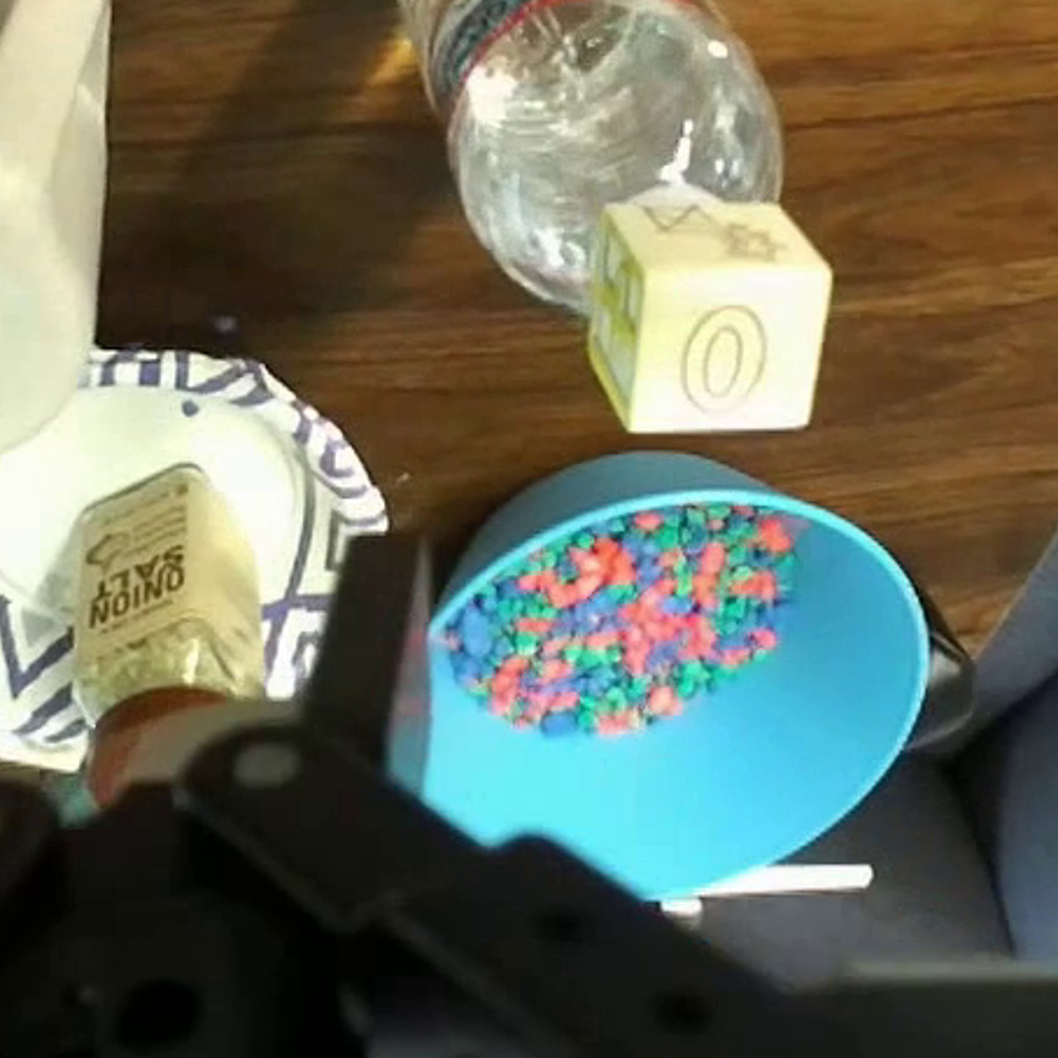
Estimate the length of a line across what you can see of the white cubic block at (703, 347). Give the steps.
Actual size ≈ 3.9 cm
Endpoints: (692, 430), (723, 201)
Size in pixels = √((723 − 692)² + (430 − 201)²) = 231 px
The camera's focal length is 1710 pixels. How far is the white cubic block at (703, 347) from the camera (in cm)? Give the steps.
Depth = focal length × actual size / size in pixels = 1710 × 3.9 / 231 = 28.9 cm
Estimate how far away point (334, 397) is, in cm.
53.5
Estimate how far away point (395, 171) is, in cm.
49.6
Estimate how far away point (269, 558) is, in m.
0.543
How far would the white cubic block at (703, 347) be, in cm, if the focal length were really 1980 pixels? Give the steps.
Depth = focal length × actual size / size in pixels = 1980 × 3.9 / 231 = 33.4 cm
